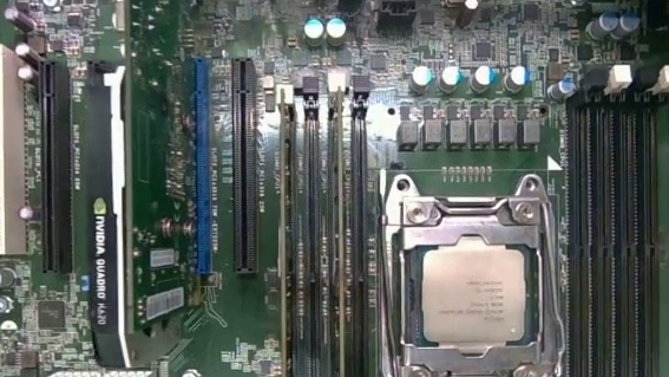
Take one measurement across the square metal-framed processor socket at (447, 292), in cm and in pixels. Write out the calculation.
Real size ≈ 7.5 cm
Edges: (380, 293), (556, 292)
Size in pixels = sqrt((556 - 380)^2 + (293 - 292)^2) = 176 px
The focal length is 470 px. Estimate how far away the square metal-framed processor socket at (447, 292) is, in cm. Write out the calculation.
Depth = focal length * real size / size in pixels = 470 * 7.5 / 176 = 20.0 cm
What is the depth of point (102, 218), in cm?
13.4
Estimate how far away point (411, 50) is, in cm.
20.2
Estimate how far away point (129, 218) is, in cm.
13.3
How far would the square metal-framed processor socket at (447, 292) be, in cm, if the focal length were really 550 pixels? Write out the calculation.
Depth = focal length * real size / size in pixels = 550 * 7.5 / 176 = 23.4 cm
